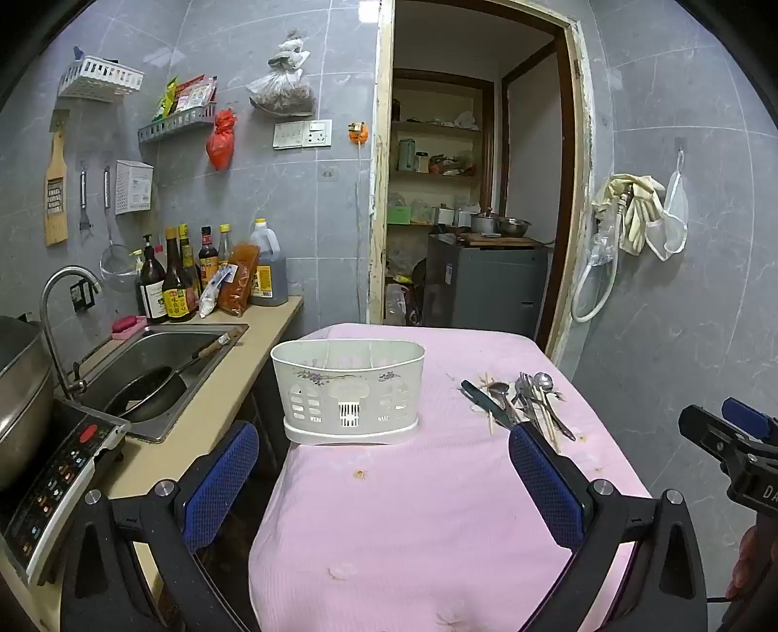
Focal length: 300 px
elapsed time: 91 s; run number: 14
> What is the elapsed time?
91 s
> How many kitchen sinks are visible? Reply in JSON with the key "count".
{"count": 1}
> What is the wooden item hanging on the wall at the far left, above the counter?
A wooden spatula or paddle
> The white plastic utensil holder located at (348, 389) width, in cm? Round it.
18 cm.
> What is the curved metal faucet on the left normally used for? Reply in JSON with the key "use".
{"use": "supplying running water for washing"}
